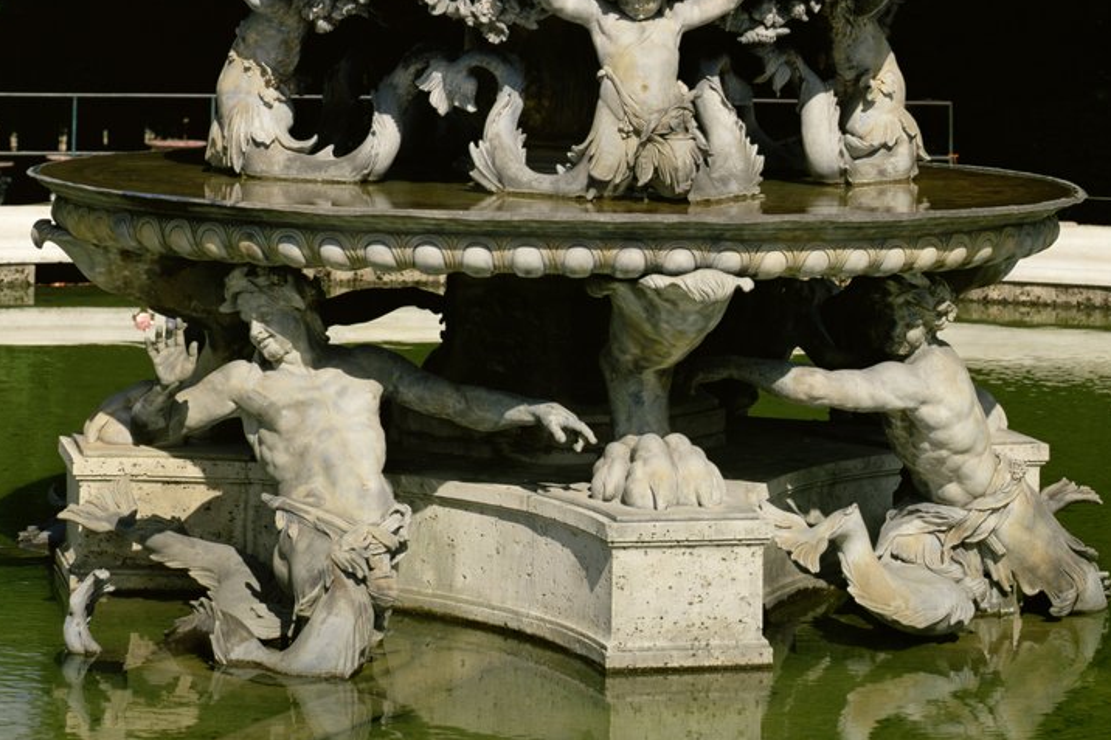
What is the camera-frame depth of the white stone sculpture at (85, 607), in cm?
1041.4
